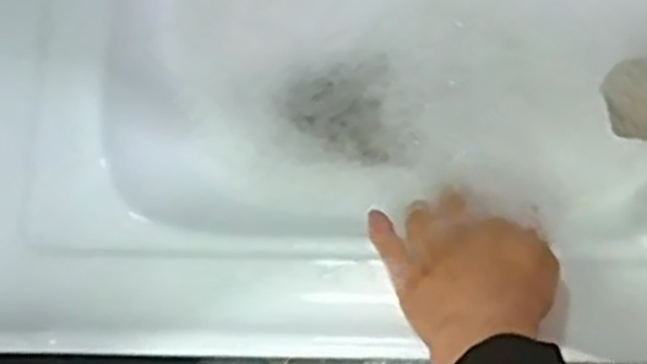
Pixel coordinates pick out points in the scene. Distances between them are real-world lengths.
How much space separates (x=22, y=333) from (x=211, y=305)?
0.109m

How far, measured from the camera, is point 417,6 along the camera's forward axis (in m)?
0.653

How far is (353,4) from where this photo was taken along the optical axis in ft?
2.170

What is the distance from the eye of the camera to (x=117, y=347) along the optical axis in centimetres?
60.9

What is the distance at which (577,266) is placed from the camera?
0.570 meters

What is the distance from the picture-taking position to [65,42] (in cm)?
64.9

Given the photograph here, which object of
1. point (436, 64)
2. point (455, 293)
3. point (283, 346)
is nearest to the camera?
point (455, 293)

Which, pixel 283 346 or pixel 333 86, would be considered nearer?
pixel 283 346

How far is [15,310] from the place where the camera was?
62.1 centimetres

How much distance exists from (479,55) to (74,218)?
278mm

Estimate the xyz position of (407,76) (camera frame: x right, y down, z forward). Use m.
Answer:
(0.058, -0.072, 0.661)

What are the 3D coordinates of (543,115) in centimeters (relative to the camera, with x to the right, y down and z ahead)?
(14.5, -4.3, 62.7)

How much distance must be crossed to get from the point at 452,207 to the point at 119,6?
258 mm

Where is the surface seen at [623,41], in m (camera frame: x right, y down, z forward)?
(0.196, -0.092, 0.611)

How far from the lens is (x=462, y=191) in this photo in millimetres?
616

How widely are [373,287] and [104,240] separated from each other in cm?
17.0

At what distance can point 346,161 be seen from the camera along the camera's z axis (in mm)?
667

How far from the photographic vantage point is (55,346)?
609 millimetres

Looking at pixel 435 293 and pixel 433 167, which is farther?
pixel 433 167

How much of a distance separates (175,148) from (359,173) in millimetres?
121

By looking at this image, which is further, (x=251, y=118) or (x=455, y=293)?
(x=251, y=118)

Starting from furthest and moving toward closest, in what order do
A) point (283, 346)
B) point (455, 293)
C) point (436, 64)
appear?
point (436, 64), point (283, 346), point (455, 293)

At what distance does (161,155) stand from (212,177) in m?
0.036
